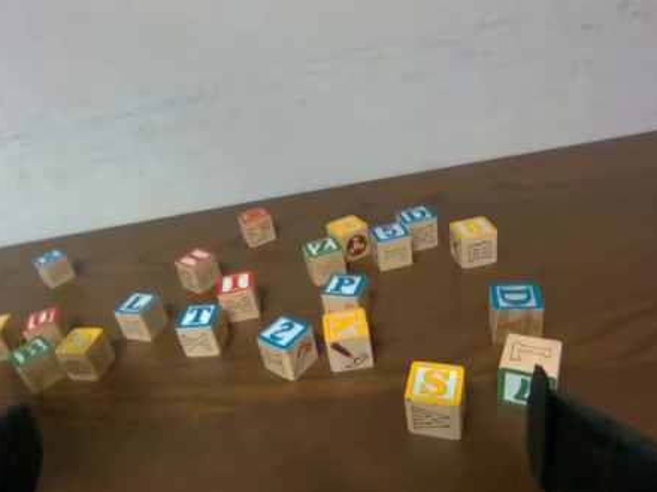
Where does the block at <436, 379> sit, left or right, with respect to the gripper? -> right
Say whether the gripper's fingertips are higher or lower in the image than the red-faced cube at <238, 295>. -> lower
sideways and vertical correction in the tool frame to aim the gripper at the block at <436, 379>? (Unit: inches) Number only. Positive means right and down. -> 3.5, 4.0
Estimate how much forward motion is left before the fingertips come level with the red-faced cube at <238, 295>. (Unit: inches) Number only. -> 11.1
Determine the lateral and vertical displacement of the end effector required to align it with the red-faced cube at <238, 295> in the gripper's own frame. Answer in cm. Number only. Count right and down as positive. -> -3.4, 11.7
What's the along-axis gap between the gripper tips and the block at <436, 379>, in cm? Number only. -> 15.1
